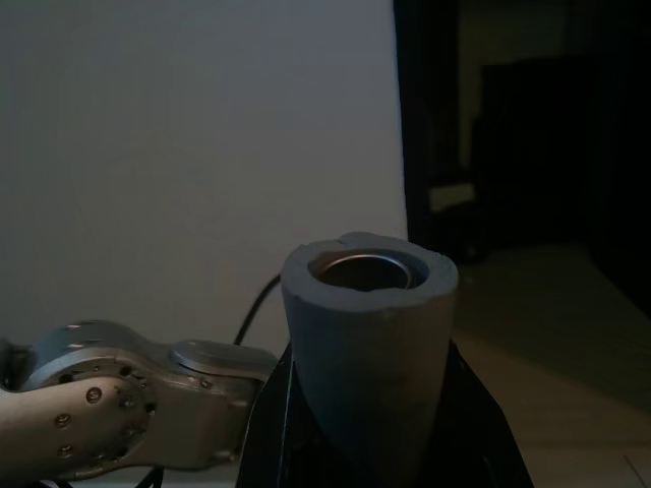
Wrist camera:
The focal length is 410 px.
1. What's the depth of point (124, 220) in this frame? [millimetres] A rough figure will do.
Around 592 mm
2. Report the depth value at the sleeve near (367, 345). [millimetres] A rough figure will do.
Around 56 mm
3. How much distance separates the camera from point (114, 244)? [millimetres] A rough figure will do.
Around 612 mm
4. is point (398, 93) nearer to camera compared to point (126, 394)
No
5. Pick the nearer of point (605, 423) and point (169, 61).
Point (169, 61)
6. How far apart are the sleeve near (367, 345) and point (169, 61) in real space, point to point? [millimetres] A rough figure will do.
Around 527 mm
